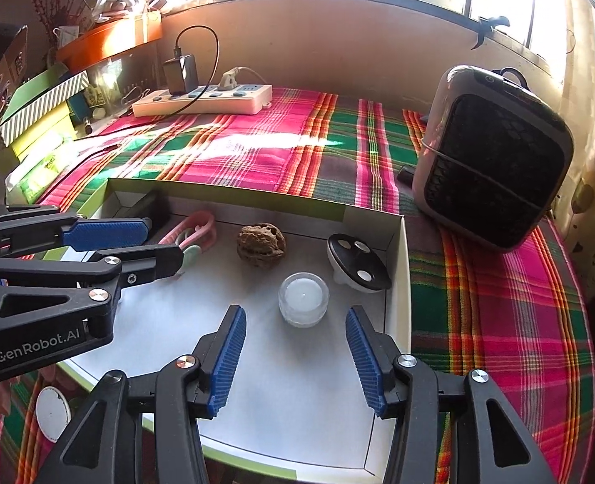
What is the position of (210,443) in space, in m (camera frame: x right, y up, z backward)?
(-0.044, -0.101, -0.094)

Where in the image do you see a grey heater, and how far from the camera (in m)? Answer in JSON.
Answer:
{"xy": [495, 160], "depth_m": 0.128}

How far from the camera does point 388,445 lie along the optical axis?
0.09 metres

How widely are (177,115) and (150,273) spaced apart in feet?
1.13

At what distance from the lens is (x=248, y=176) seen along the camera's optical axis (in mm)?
228

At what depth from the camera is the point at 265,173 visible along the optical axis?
231 millimetres

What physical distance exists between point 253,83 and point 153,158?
28.9cm

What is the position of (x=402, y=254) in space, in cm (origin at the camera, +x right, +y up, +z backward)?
(5.9, -0.7, -13.6)

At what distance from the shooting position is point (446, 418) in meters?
0.10

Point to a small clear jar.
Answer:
(304, 299)

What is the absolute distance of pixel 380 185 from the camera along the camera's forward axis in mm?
221

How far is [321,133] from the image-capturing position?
291mm

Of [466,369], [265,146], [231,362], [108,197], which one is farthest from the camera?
[265,146]

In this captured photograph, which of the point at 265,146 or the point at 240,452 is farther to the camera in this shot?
the point at 265,146

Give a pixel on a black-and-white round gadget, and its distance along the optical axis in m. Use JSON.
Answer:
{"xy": [358, 262], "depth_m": 0.143}

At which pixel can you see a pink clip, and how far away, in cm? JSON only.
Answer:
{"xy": [199, 232], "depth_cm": 15.9}

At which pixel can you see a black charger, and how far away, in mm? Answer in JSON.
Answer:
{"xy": [181, 75], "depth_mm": 316}

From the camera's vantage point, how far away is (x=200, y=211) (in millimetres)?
172

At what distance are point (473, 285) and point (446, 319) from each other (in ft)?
0.14

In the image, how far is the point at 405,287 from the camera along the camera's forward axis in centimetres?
12.2

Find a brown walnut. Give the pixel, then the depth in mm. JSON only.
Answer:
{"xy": [261, 244], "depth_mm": 145}

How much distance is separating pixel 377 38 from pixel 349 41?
52mm

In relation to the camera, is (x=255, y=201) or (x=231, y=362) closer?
(x=231, y=362)
